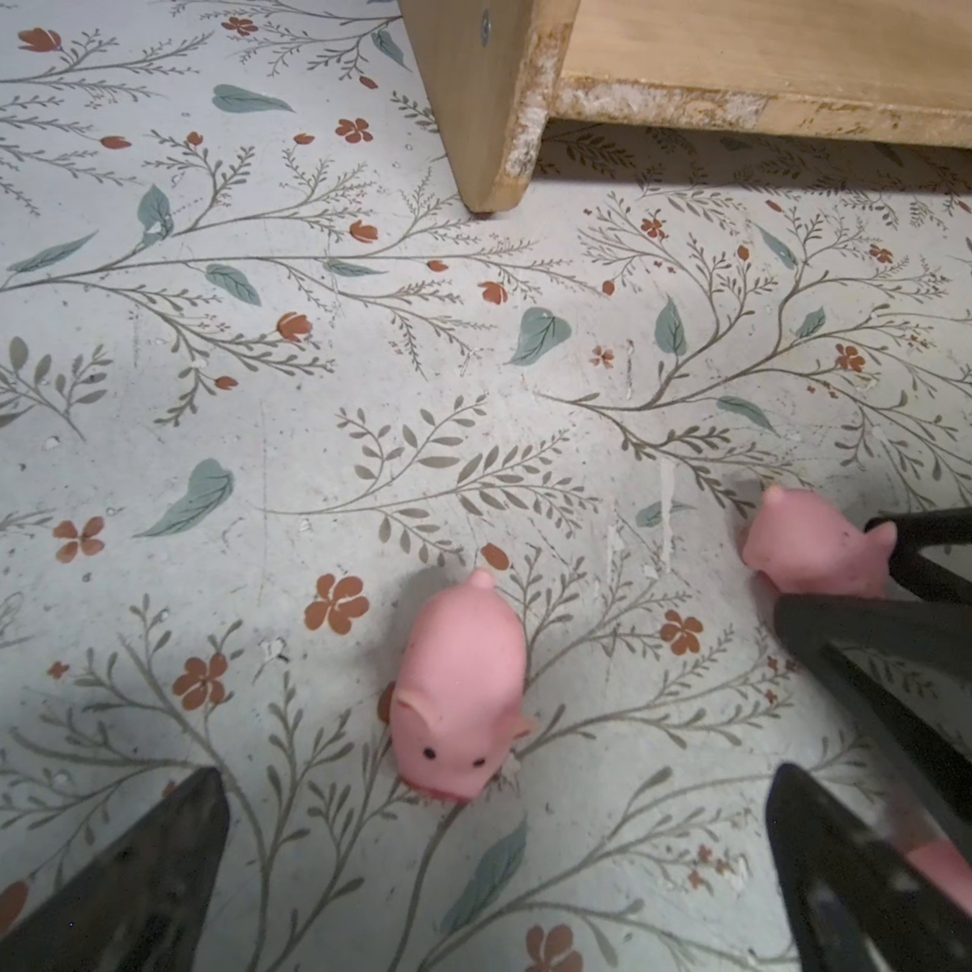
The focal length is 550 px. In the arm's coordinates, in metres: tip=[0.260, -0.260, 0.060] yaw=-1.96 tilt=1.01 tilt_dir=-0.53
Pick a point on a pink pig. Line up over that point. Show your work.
Pink pig: at (455, 720)
Where the gripper would land: (457, 808)
Error right in the picture ≈ -0.002 m
Error up in the picture ≈ 0.016 m
Picture right, in the arm's axes = (cos(yaw), sin(yaw)) = (cos(-1.96), sin(-1.96)) = (-0.379, -0.925)
Picture up, in the arm's axes = (-sin(yaw), cos(yaw)) = (0.925, -0.379)
Move = error right × picture right + error up × picture up = -0.002 × (-0.379, -0.925) + 0.016 × (0.925, -0.379) = (0.016, -0.004) m
Target = tip + move = (0.260, -0.260) + (0.016, -0.004) = (0.276, -0.264) m
Distance to move = √(0.016² + (-0.004)²) = 0.016 m
Already lined up (within 0.02 m)? 0.016 < 0.02, so yes
